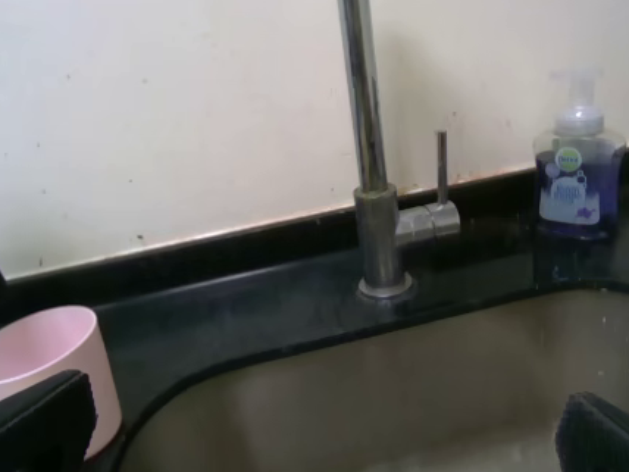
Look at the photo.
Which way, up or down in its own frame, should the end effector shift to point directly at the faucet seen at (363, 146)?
down
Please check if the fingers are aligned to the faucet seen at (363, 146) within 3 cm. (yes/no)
No
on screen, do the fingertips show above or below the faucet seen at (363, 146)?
Below
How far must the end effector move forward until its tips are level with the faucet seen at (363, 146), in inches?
12.7
